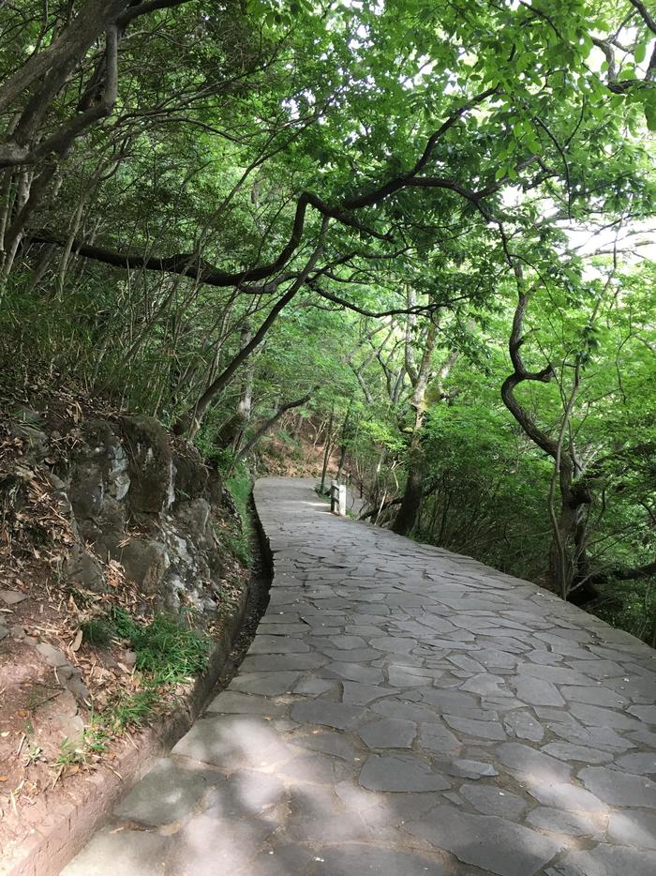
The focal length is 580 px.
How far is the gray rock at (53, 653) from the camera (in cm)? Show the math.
Opposite edges: (36, 645), (66, 663)
Actual size ≈ 17.7 cm
Size in pixels = sqrt((66 - 36)^2 + (663 - 645)^2) = 35 px
Distance = focal length * actual size / size in pixels = 580 * 17.7 / 35 = 293.3 cm
